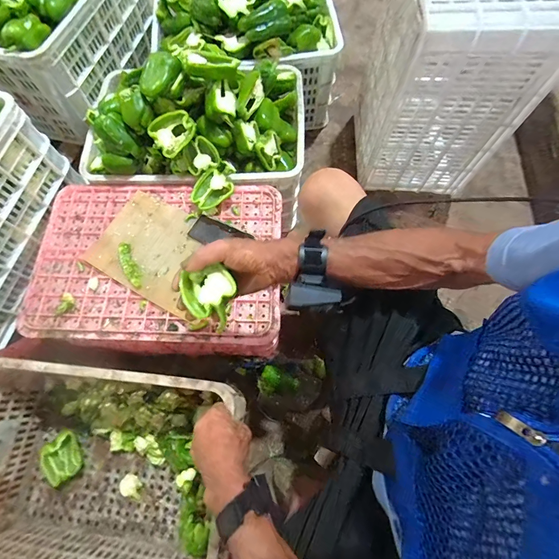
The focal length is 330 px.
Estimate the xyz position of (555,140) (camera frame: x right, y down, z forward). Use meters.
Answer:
(0.828, -0.426, 1.011)

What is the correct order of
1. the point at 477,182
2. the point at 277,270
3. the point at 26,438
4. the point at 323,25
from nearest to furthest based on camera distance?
1. the point at 277,270
2. the point at 26,438
3. the point at 323,25
4. the point at 477,182

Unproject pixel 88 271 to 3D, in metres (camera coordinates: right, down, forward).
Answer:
(-0.398, -0.020, 0.666)

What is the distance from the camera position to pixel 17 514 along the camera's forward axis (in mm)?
725

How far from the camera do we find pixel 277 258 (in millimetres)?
426

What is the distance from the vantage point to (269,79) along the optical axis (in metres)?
0.713

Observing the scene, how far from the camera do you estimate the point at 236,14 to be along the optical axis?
2.524ft

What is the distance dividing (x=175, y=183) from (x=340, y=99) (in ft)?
2.655

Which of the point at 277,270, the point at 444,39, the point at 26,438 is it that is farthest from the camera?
the point at 26,438

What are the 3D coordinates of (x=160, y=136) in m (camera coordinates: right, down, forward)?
(-0.246, -0.297, 0.644)

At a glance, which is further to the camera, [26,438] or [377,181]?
[377,181]

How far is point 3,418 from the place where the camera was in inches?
26.85

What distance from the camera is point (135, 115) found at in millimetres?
631

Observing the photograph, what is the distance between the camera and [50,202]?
0.724 m

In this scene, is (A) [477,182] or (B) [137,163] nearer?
(B) [137,163]

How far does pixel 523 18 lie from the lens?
0.552 meters

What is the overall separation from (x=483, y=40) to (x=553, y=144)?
65.7cm

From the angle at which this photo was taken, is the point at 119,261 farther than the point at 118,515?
No

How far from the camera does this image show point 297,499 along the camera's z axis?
2.094 ft

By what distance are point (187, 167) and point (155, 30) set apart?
54.5 cm

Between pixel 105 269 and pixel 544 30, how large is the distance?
0.892 meters

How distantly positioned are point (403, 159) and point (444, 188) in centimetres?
19.2

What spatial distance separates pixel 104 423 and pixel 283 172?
2.297 feet
